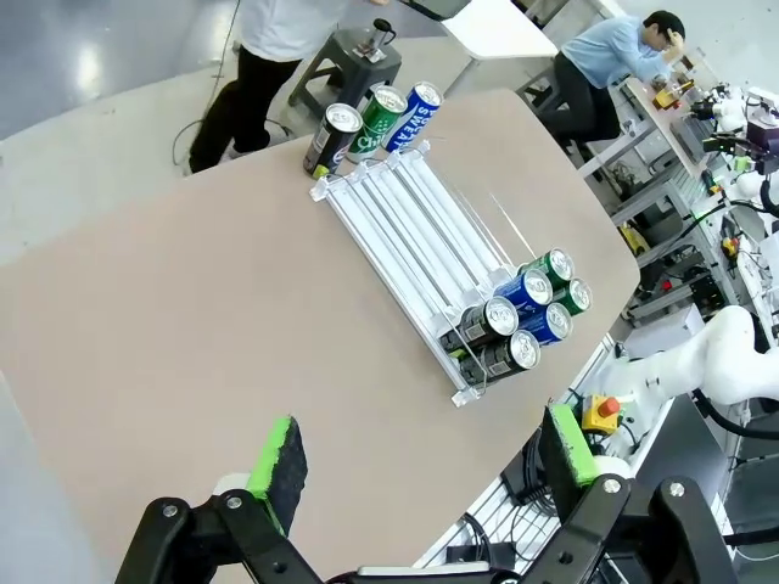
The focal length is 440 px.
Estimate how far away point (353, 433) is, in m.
0.53
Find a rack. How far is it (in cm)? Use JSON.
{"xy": [431, 248], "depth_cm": 68.4}
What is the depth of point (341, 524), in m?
0.48
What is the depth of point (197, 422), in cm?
45.1
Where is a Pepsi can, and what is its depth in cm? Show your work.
Location: (528, 291)
Opposite edges: (516, 277), (536, 311)
Span in pixels = √((536 − 516)² + (311 − 277)²) = 39 px
Physical span ≈ 5.2 cm
Distance = focal length × physical span ÷ span in pixels = 440 × 5.2 ÷ 39 = 58.7 cm
